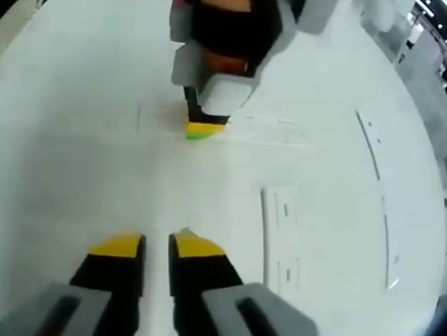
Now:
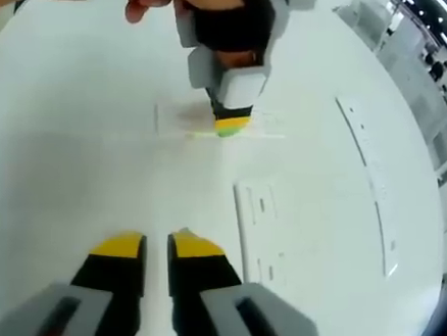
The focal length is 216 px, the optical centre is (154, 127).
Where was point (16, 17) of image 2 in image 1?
[39, 13]
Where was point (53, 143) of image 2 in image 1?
[85, 144]
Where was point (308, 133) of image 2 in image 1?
[327, 143]
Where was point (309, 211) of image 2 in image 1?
[325, 219]
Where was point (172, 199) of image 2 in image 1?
[204, 203]
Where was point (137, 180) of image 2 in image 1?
[170, 184]
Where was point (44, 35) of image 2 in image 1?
[70, 32]
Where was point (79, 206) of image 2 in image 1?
[112, 209]
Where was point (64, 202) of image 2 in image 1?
[98, 204]
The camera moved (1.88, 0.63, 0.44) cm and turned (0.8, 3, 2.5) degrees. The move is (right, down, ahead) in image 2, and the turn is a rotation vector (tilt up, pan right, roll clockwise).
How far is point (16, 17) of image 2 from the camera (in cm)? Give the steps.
Same point in image 1: (39, 13)
Lens distortion: too large to triangulate
Depth by eye ~ 29.2 cm
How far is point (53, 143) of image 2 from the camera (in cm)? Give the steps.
Same point in image 1: (85, 144)
Lens distortion: too large to triangulate
Depth by eye ~ 16.9 cm
